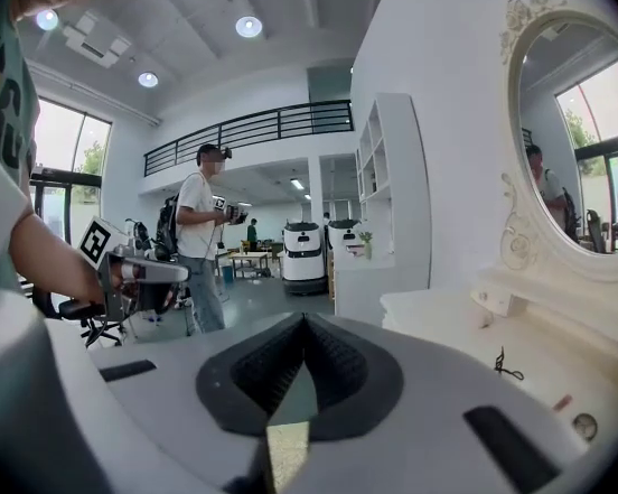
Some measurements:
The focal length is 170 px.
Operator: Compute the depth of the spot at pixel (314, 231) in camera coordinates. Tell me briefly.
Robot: The camera sees the spot at pixel (314, 231) at a depth of 2.464 metres.
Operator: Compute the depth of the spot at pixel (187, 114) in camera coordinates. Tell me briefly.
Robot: The camera sees the spot at pixel (187, 114) at a depth of 3.346 metres.
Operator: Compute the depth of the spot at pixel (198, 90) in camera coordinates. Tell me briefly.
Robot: The camera sees the spot at pixel (198, 90) at a depth of 3.152 metres.
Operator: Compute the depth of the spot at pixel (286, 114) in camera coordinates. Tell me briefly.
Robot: The camera sees the spot at pixel (286, 114) at a depth of 3.036 metres.
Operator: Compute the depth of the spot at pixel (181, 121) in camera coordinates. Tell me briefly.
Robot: The camera sees the spot at pixel (181, 121) at a depth of 3.393 metres.
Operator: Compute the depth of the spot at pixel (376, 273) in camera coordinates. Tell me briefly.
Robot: The camera sees the spot at pixel (376, 273) at a depth of 0.996 metres.
